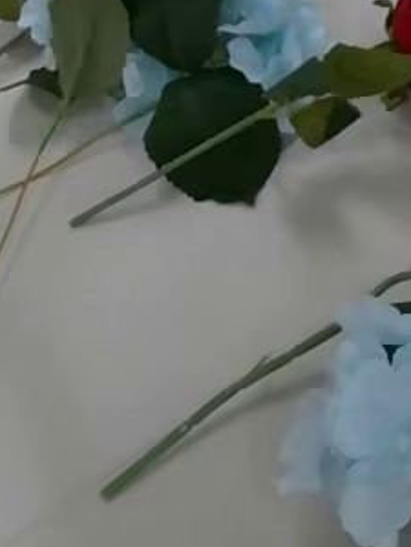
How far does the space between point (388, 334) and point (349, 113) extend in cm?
18.2

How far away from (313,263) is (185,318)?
8.2 cm

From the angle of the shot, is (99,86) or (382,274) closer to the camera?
(382,274)

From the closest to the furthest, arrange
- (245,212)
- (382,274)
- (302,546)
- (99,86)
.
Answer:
(302,546) → (382,274) → (245,212) → (99,86)

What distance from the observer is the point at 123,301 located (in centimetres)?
45.6

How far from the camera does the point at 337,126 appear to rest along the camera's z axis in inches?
15.50

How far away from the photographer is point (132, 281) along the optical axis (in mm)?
461

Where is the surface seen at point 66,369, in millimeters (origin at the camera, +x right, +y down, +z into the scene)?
(-86, 59, 449)

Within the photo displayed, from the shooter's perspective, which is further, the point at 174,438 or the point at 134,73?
the point at 134,73

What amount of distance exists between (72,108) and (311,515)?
1.297ft

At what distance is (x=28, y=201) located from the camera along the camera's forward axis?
0.557m

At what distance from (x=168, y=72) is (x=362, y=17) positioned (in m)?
0.139

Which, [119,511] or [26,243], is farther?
[26,243]

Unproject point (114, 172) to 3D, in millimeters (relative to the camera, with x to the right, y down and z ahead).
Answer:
(-66, -74, 527)

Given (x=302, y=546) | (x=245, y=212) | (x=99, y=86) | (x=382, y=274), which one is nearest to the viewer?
(x=302, y=546)

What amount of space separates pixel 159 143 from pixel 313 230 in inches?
4.83

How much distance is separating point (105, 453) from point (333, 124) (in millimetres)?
222

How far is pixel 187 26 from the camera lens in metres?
0.458

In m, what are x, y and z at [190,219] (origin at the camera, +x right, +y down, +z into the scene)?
(-0.009, -0.035, 0.465)

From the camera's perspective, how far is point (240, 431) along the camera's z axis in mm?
369

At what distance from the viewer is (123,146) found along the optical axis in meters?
0.537

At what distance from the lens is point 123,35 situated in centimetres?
47.9

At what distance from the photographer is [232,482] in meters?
0.357
